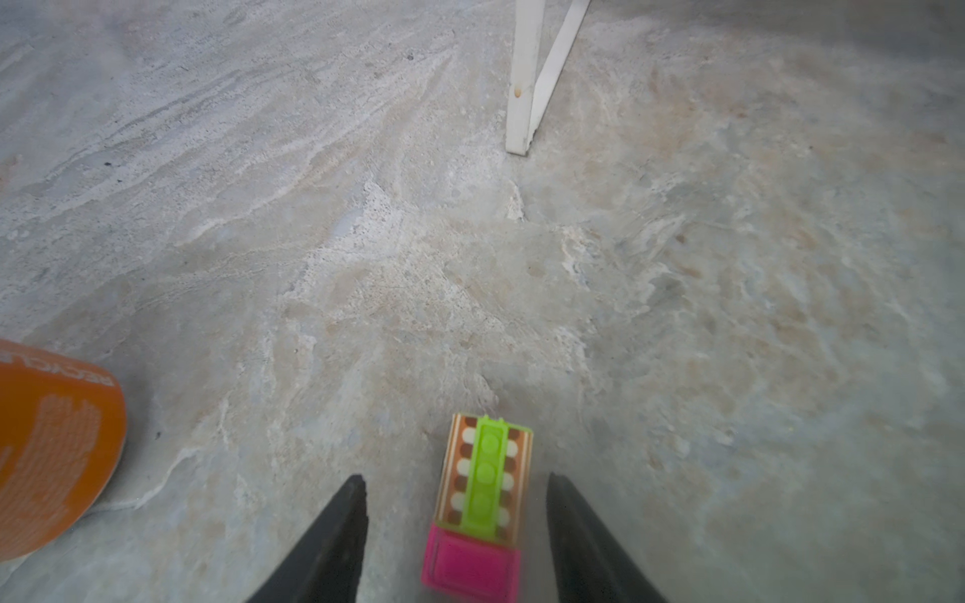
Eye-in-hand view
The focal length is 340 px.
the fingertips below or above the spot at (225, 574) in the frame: above
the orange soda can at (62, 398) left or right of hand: left
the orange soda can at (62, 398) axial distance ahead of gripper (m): 0.026
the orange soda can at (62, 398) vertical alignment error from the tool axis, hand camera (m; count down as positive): -0.010
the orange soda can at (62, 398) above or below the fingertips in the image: above
